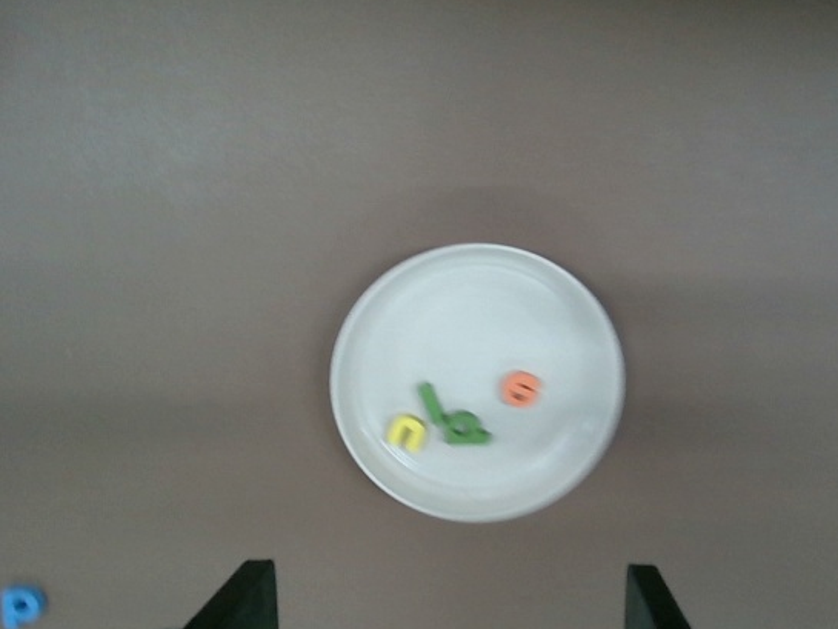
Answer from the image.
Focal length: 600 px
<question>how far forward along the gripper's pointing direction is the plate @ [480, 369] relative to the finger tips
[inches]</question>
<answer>10.5 inches</answer>
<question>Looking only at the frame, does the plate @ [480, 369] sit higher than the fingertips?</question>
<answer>Yes</answer>
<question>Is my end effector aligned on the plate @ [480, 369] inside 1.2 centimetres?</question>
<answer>No</answer>
